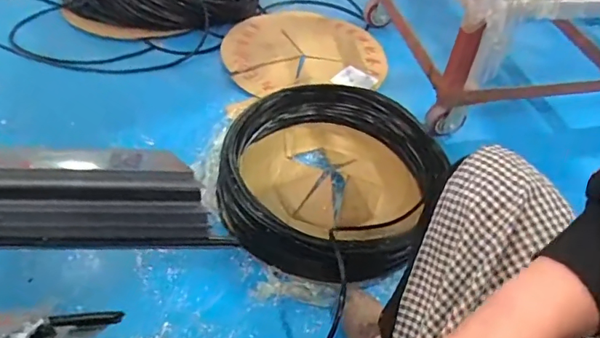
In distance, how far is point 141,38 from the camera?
1.379 metres

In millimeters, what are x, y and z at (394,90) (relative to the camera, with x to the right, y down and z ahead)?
(267, -219, 1316)

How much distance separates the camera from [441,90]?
1041mm

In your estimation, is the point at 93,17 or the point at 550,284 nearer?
the point at 550,284

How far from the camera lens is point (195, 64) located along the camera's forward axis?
1.285m

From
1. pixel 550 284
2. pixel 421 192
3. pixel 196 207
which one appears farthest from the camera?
pixel 421 192

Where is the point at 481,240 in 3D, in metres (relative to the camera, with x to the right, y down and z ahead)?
(0.187, 0.074, 0.472)

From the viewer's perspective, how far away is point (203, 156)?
108.3 centimetres

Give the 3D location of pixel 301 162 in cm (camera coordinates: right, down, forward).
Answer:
(0.5, -1.6, 109.0)

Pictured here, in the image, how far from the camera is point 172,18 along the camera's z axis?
1.361 m

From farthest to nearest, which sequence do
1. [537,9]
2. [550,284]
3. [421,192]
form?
1. [421,192]
2. [537,9]
3. [550,284]

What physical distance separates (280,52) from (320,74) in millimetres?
145

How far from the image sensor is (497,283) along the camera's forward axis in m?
0.457

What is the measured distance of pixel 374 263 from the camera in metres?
0.841

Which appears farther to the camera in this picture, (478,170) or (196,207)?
(478,170)

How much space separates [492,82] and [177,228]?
0.846m

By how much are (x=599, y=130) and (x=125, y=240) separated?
1.277m

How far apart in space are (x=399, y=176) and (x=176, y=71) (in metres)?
0.659

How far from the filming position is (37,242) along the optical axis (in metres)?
0.389

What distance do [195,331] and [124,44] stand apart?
0.902 m

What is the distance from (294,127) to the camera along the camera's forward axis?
45.20 inches

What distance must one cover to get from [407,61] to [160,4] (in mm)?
715

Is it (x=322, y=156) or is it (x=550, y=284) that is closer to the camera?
(x=550, y=284)
